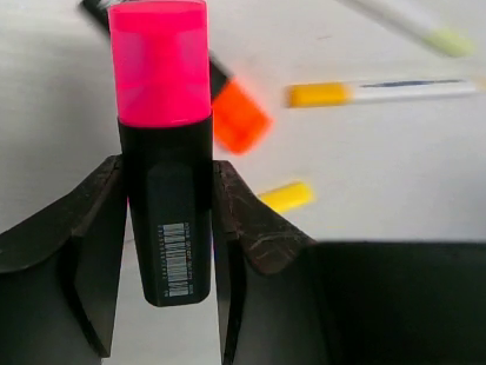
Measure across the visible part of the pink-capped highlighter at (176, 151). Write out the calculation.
Physical size ~ 2.7 cm
Edge pixels: (123, 154), (212, 150)
Size in the image = sqrt((212 - 123)**2 + (154 - 150)**2) = 89 px
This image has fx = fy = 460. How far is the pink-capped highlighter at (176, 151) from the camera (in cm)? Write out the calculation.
Depth = focal length * physical size / size in the image = 460 * 2.7 / 89 = 14.0 cm
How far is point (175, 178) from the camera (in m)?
0.135
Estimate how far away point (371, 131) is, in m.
0.256
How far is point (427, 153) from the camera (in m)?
0.271
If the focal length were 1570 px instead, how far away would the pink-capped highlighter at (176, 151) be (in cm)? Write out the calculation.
Depth = focal length * physical size / size in the image = 1570 * 2.7 / 89 = 47.6 cm
